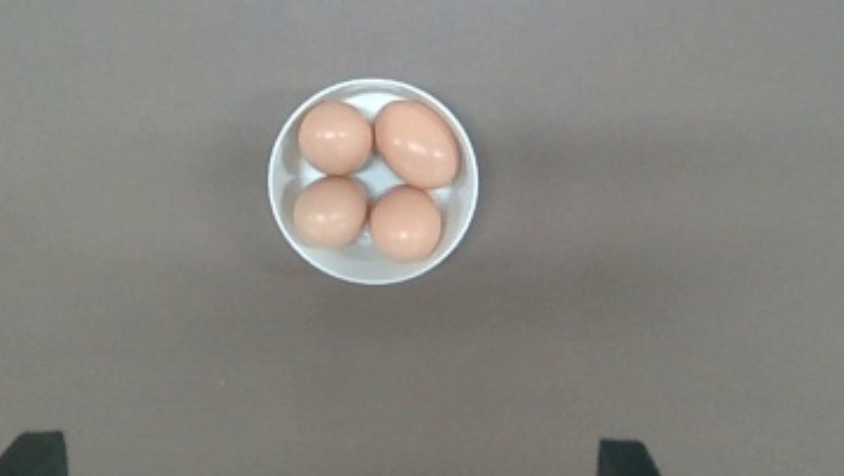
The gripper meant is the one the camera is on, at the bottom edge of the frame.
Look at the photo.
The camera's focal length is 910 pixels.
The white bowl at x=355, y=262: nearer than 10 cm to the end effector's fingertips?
no
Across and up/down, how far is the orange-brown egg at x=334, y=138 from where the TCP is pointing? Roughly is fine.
left: 2 cm, up: 2 cm
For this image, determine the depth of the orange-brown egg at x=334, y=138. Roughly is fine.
50 cm
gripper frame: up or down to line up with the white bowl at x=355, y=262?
down
